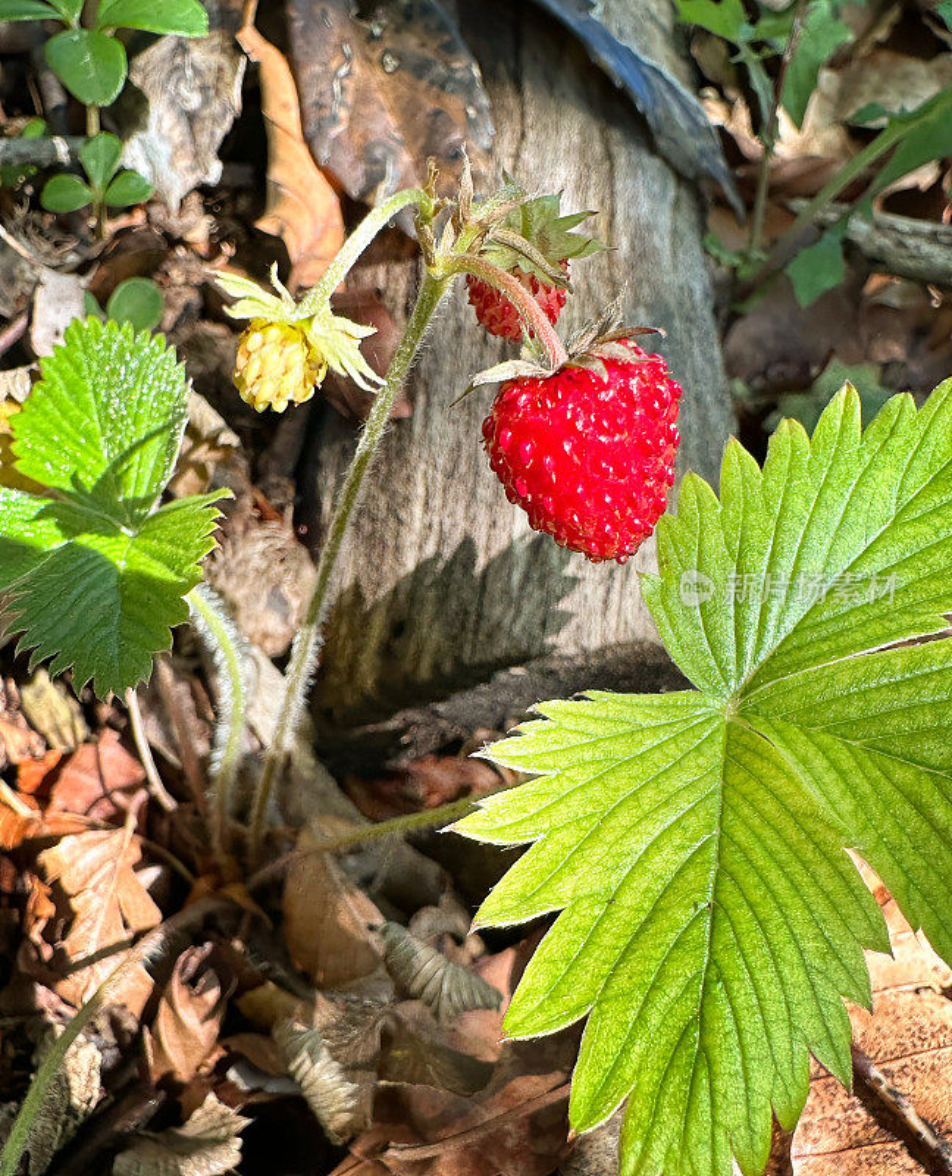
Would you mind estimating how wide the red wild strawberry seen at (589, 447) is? 1.3 cm, roughly.
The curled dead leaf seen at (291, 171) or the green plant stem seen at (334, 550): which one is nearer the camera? The closer one is the green plant stem.
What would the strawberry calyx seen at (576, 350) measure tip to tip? close to 1.5 cm
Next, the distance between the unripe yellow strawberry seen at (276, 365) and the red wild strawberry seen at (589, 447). About 2.3 cm apart.
